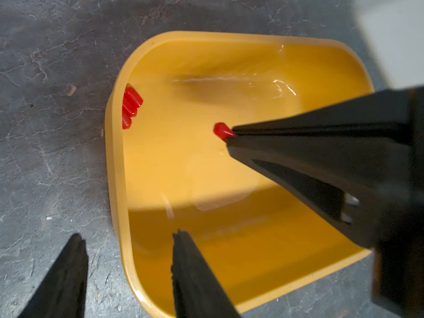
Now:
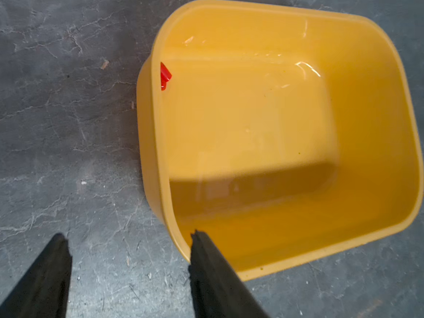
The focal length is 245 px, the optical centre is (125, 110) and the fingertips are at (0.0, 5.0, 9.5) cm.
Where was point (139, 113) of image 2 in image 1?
[106, 142]
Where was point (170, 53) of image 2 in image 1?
[142, 77]
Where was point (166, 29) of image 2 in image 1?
[134, 60]
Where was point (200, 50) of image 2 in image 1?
[174, 72]
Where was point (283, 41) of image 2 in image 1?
[259, 63]
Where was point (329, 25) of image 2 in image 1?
[305, 50]
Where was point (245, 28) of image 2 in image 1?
[218, 55]
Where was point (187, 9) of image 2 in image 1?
[155, 42]
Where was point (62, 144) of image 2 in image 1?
[25, 178]
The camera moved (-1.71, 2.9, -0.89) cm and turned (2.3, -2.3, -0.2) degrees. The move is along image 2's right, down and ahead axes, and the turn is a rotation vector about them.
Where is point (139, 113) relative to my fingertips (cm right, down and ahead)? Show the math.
Match in image 1: (106, 142)
Lens distortion: small
Without the rotation = (106, 142) rotated by (-2.3, 2.3, 0.2) degrees = (116, 152)
Disparity in y = 152 − 113 = 39 px
Pixels from centre = 152 − 110 = 42 px
Depth = (focal length × move down − pixels from centre × move ahead) / disparity = (245 × 2.9 − 42 × (-0.89)) / 39 = (710.5 − (-37.38)) / 39 = 747.88 / 39 = 19.2 cm
Right of the camera = (x − centre x) × depth / focal length = (139 − 125) × 19.2 / 245 = 1.1 cm
Down from the camera = (y − centre y) × depth / focal length = (113 − 110) × 19.2 / 245 = 0.2 cm
From the fingertips = (right, down, depth) − fingertips = (1.1, 0.2, 19.2) − (0.0, 5.0, 9.5) = (1.1, -4.8, 9.7) cm
Between the fingers? no
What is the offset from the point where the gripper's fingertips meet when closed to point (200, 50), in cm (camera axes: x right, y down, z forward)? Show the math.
Match in image 1: (174, 72)
Lens distortion: small
Without the rotation = (174, 72) rotated by (-2.3, 2.3, 0.2) degrees = (184, 82)
Disparity in y = 82 − 50 = 32 px
Pixels from centre = 82 − 110 = -28 px
Depth = (focal length × move down − pixels from centre × move ahead) / disparity = (245 × 2.9 − (-28) × (-0.89)) / 32 = (710.5 − 24.92) / 32 = 685.58 / 32 = 21.4 cm
Right of the camera ≈ 6.6 cm
Down from the camera ≈ -4.9 cm
From the fingertips = (right, down, depth) − fingertips = (6.6, -4.9, 21.4) − (0.0, 5.0, 9.5) = (6.6, -9.9, 11.9) cm
Between the fingers? no
